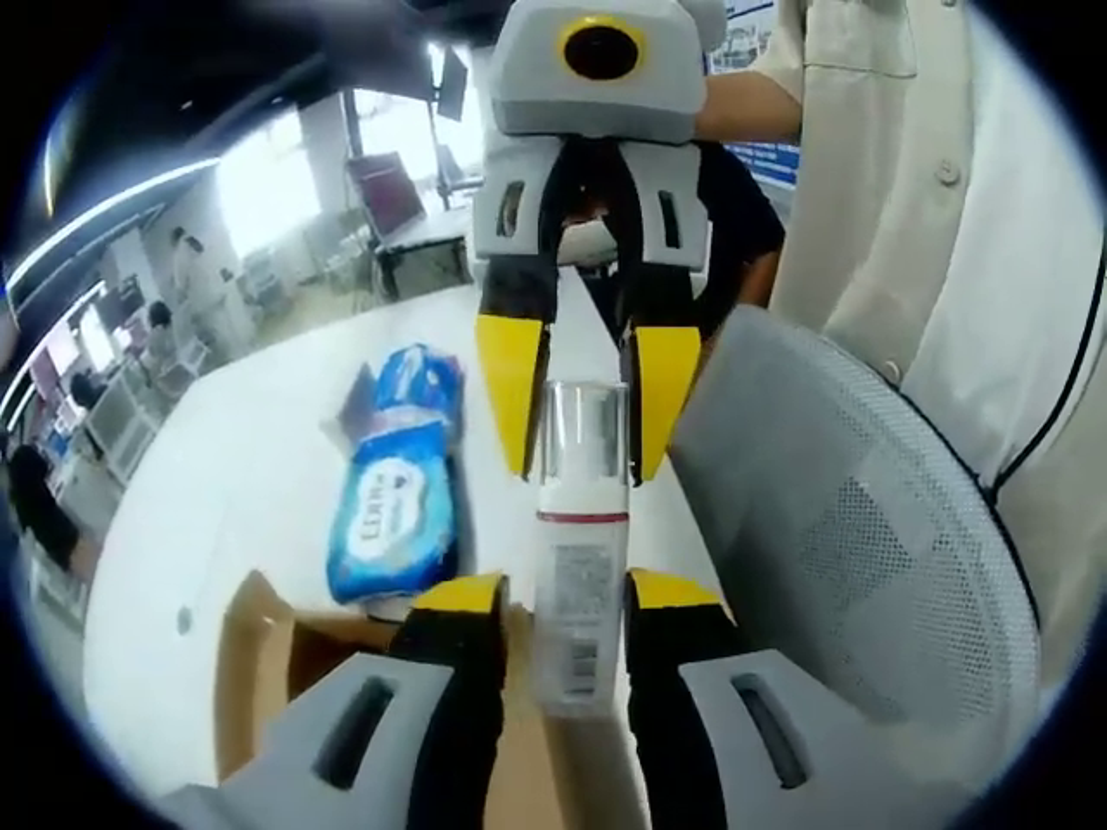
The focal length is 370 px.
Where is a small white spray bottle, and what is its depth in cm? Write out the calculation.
Location: (585, 491)
Opposite edges: (538, 548), (625, 551)
Apparent span = sqrt((625 - 538)**2 + (551 - 548)**2) = 87 px
Real span ~ 2.5 cm
Distance from the camera = focal length * real span / apparent span = 370 * 2.5 / 87 = 10.6 cm
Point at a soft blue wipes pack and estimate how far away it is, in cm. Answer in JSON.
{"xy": [393, 528], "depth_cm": 26.1}
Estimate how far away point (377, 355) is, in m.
0.554
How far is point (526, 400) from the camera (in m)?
0.103
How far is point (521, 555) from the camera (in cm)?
27.9
